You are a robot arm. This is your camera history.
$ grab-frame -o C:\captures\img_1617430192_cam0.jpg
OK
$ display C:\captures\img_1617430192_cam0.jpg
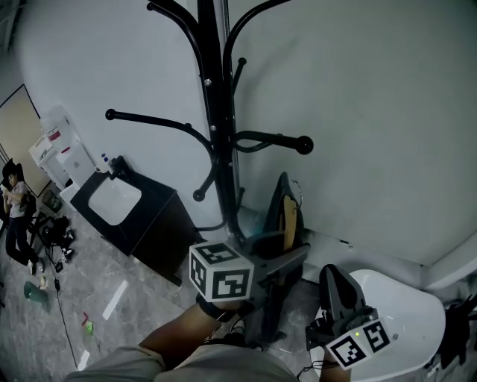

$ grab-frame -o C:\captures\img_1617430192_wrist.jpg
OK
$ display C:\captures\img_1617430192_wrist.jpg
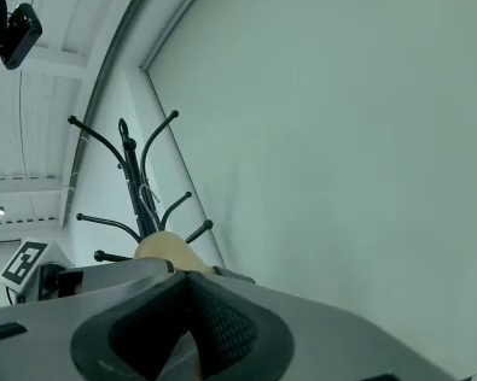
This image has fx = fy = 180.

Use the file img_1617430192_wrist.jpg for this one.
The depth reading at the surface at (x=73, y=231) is 230.9 cm.
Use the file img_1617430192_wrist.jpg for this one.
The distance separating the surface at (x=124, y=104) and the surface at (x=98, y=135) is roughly 70.7 cm.
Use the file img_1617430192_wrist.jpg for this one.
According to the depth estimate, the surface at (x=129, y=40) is 79.7 cm from the camera.
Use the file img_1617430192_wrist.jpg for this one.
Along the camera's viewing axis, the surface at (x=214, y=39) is 69.9 cm out.
